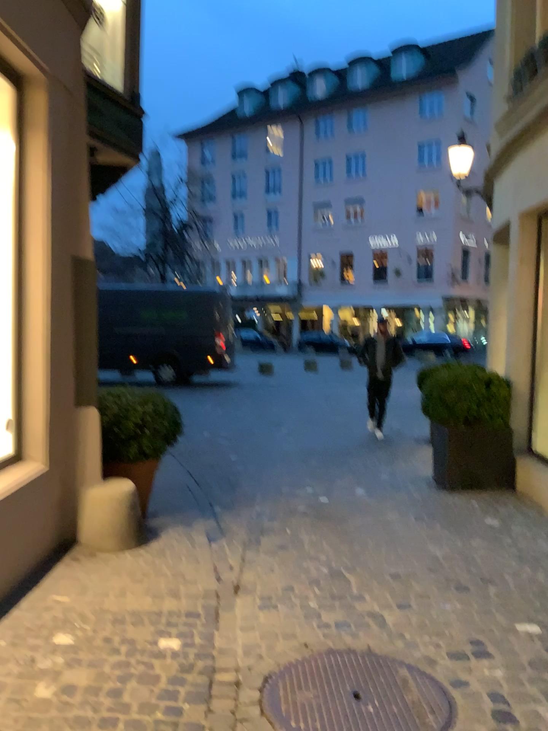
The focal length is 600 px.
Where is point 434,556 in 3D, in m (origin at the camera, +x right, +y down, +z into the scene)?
(1.01, 1.25, 3.80)

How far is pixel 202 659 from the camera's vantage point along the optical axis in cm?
256

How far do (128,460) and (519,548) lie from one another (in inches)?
108

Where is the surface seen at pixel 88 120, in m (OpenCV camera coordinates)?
(-1.31, -1.69, 4.30)

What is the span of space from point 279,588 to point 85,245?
247cm

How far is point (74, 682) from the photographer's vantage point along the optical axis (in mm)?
2352

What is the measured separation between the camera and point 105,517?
153 inches

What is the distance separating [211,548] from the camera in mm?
3982

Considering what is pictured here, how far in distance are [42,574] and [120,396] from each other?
1.51 m

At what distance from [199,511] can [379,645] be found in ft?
7.50

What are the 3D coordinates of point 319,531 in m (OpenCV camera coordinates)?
(0.34, 1.25, 4.34)

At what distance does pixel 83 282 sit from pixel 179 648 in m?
2.36

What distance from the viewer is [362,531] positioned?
4.31 metres

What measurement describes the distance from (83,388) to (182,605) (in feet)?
5.30

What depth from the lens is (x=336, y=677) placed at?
2428 mm

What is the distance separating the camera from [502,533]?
4.23 m

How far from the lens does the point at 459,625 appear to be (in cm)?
288

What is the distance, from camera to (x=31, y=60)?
3244 mm
